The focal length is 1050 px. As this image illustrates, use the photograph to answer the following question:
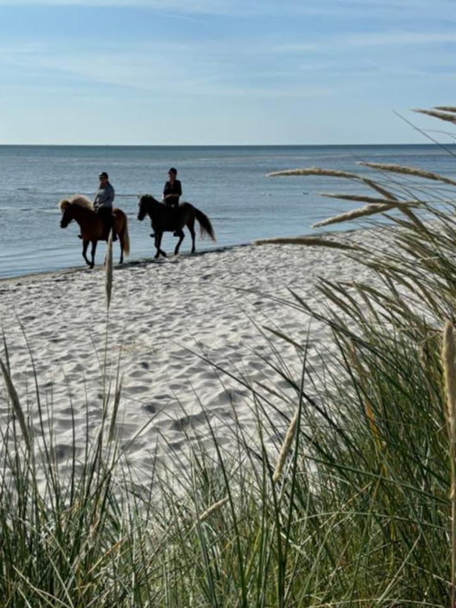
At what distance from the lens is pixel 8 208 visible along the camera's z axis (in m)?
44.4

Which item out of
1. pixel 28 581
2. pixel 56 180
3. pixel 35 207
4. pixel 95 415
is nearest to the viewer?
pixel 28 581

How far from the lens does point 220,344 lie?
33.9 ft

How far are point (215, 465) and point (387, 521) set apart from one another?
2.66 meters

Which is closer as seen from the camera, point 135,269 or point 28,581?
point 28,581

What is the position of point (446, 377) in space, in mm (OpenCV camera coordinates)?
(303, 102, 1477)

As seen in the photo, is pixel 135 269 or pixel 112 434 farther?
pixel 135 269

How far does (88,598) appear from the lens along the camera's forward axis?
241 centimetres

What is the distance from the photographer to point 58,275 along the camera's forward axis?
745 inches

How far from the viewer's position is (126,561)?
8.13ft

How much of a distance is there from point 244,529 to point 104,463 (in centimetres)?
41

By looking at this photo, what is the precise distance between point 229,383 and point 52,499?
568 centimetres

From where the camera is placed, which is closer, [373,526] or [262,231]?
[373,526]

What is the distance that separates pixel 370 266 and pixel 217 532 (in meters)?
0.82

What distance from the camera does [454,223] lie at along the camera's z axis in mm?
2944

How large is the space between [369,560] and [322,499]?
1.05ft

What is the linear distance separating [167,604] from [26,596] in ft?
0.98

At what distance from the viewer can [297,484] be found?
268 centimetres

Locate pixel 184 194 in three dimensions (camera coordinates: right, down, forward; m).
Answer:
(-2.35, -5.92, 56.56)

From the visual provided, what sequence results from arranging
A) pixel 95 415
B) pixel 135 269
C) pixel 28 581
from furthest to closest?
1. pixel 135 269
2. pixel 95 415
3. pixel 28 581

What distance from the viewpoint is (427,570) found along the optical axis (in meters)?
2.26

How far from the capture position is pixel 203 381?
344 inches

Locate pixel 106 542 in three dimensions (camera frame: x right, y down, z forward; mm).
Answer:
(-312, 611, 2696)
